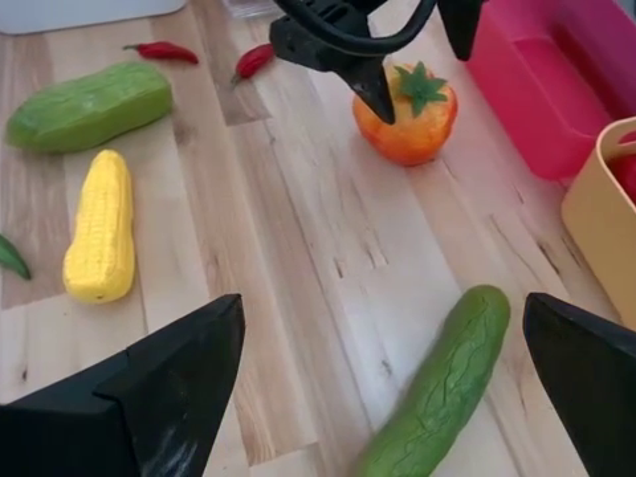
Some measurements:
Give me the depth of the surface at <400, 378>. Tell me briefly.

About 282 millimeters.

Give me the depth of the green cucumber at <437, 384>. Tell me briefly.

About 245 millimeters.

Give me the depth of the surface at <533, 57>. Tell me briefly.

About 426 millimeters.

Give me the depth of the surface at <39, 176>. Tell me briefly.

About 349 millimeters.

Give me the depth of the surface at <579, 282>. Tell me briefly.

About 316 millimeters.

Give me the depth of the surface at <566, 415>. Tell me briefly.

About 85 millimeters.

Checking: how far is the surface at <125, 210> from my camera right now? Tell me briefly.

About 307 millimeters from the camera.

